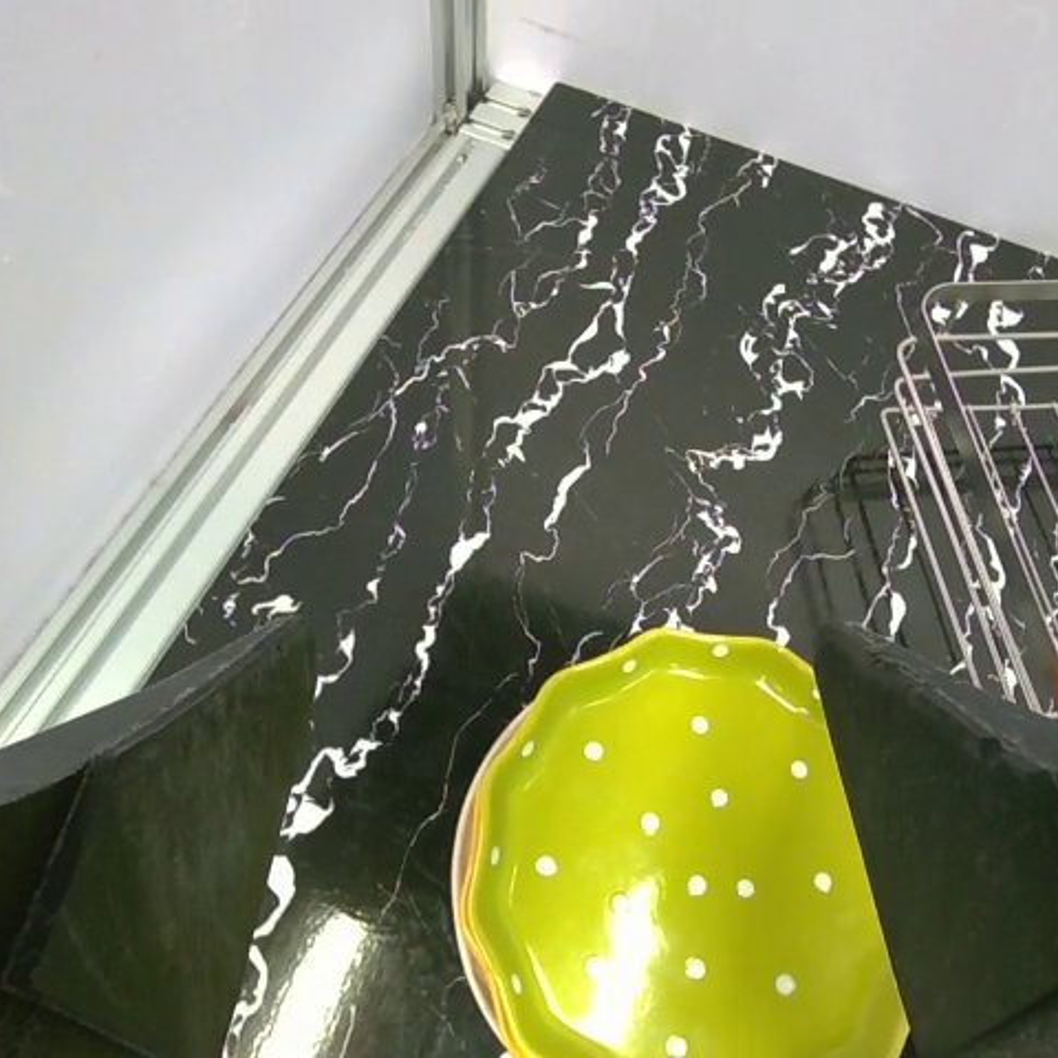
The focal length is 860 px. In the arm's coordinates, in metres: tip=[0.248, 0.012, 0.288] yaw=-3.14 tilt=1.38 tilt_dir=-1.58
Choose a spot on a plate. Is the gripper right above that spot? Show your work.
Plate: at (679, 871)
Spot straight below the gripper: (521, 856)
Offset right in the picture ≈ 0.066 m
Offset up in the picture ≈ -0.003 m
Picture right, in the arm's axes = (cos(yaw), sin(yaw)) = (cos(-3.14), sin(-3.14)) = (-1.000, -0.002)
Picture up, in the arm's axes = (-sin(yaw), cos(yaw)) = (0.002, -1.000)
Move = offset right * picture right + offset up * picture up = 0.066 * (-1.000, -0.002) + (-0.003) * (0.002, -1.000) = (-0.066, 0.003) m
Goal = tip + move = (0.248, 0.012) + (-0.066, 0.003) = (0.182, 0.015) m
Length of the move = sqrt((-0.066)^2 + 0.003^2) = 0.066 m
Lined up (within 0.02 m)? 0.066 >= 0.02, so no
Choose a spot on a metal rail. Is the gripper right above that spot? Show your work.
Metal rail: at (294, 397)
Spot straight below the gripper: (521, 856)
Offset right in the picture ≈ -0.148 m
Offset up in the picture ≈ 0.270 m
Picture right, in the arm's axes = (cos(yaw), sin(yaw)) = (cos(-3.14), sin(-3.14)) = (-1.000, -0.002)
Picture up, in the arm's axes = (-sin(yaw), cos(yaw)) = (0.002, -1.000)
Move = offset right * picture right + offset up * picture up = -0.148 * (-1.000, -0.002) + 0.270 * (0.002, -1.000) = (0.149, -0.270) m
Goal = tip + move = (0.248, 0.012) + (0.149, -0.270) = (0.397, -0.258) m
Length of the move = sqrt(0.149^2 + (-0.270)^2) = 0.308 m
Lined up (within 0.02 m)? 0.308 >= 0.02, so no
